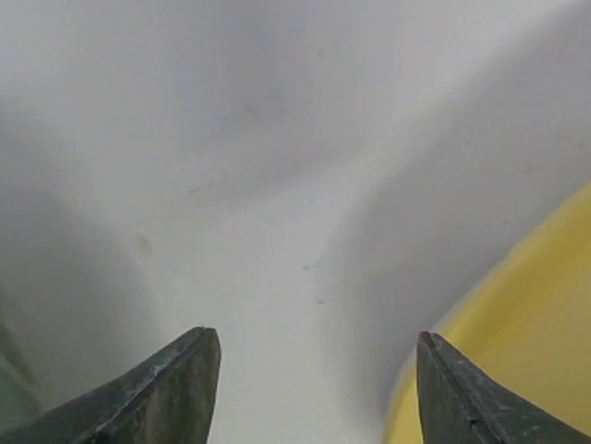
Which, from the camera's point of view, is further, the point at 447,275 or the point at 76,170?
the point at 447,275

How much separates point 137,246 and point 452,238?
13.9 centimetres

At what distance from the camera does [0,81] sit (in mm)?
253

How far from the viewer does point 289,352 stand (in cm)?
26.8

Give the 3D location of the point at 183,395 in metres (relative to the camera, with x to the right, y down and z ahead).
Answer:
(-0.018, 0.028, 0.100)

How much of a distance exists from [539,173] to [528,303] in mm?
121

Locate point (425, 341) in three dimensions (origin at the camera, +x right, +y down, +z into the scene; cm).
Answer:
(2.9, 2.7, 13.7)

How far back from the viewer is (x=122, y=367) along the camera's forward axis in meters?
0.257

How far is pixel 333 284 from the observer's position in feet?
0.893

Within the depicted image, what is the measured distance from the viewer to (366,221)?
27.5cm

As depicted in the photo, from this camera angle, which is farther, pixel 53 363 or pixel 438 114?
pixel 438 114

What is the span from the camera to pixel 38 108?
255 millimetres

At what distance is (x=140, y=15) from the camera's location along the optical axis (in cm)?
26.3

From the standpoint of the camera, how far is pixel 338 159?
274 millimetres

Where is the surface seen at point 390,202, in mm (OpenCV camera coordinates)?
(43, -9, 277)

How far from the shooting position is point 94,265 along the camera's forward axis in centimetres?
25.7

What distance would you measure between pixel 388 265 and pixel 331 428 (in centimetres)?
7.7

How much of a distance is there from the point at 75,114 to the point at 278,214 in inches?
3.55

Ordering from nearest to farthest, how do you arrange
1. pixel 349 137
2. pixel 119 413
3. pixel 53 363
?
pixel 119 413 < pixel 53 363 < pixel 349 137

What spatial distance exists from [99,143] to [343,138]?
101 millimetres

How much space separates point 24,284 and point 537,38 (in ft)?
0.823

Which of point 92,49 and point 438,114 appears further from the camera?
point 438,114

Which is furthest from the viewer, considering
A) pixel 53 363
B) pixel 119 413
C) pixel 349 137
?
pixel 349 137
